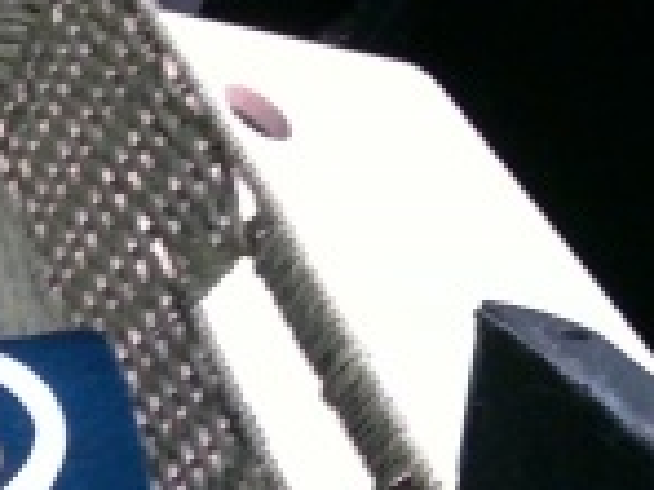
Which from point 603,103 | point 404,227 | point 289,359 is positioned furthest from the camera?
point 603,103

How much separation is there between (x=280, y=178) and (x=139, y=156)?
0.753ft

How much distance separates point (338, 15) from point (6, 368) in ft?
5.57

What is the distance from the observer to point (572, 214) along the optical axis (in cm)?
169.1

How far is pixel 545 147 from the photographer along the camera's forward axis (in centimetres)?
172.3

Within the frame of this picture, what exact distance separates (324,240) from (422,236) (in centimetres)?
9.4

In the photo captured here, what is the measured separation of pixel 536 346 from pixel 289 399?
33.4cm

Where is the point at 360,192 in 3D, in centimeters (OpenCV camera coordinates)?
(1.7, -3.1, 59.6)

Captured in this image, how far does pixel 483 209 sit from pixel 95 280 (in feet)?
1.29

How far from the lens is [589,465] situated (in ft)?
0.28

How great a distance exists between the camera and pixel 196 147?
302 millimetres

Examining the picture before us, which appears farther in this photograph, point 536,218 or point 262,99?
point 536,218

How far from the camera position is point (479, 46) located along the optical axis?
1.81m

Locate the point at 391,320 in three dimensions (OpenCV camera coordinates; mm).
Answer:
(32, 40, 520)

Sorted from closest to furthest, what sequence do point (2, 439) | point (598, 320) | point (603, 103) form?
1. point (2, 439)
2. point (598, 320)
3. point (603, 103)

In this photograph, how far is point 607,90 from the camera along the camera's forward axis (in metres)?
1.66

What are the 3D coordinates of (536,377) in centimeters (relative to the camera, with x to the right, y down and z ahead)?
(1.9, 1.3, 9.4)

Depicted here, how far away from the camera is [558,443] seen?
0.298 feet

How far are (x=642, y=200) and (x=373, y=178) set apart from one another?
3.592 feet

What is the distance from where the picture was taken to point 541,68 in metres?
1.74

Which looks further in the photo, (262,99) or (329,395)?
(262,99)

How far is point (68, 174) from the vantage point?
1.163ft
